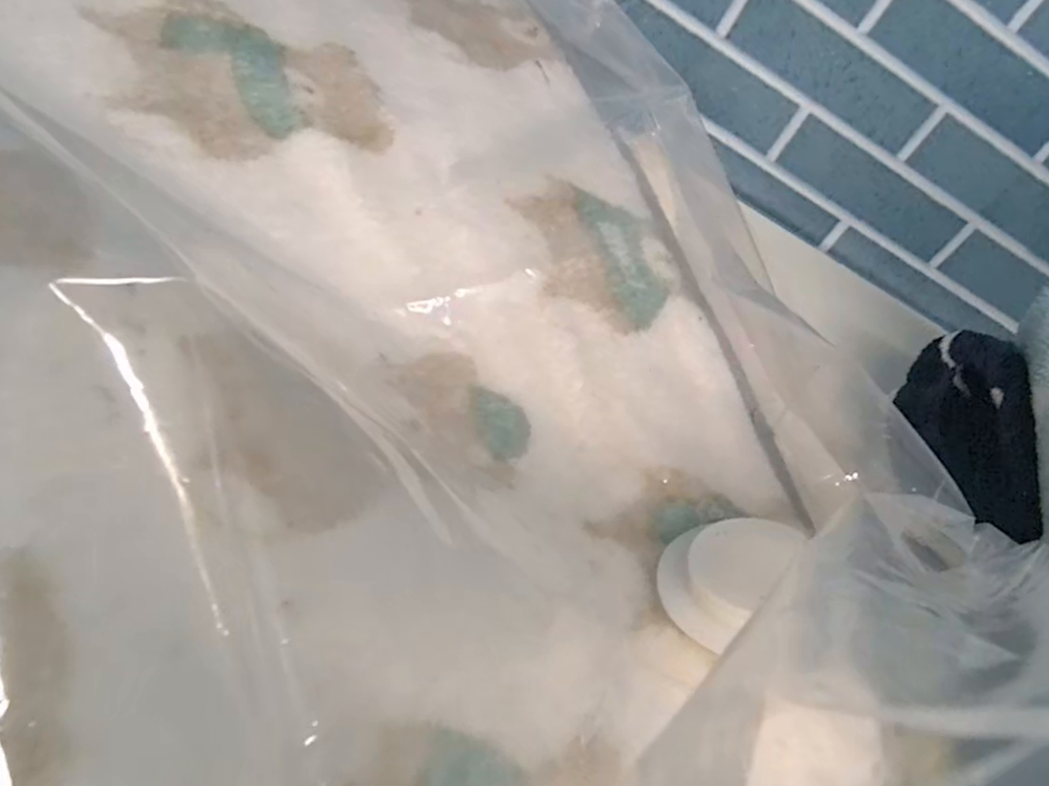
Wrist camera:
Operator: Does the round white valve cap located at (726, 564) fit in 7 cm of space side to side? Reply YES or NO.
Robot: YES
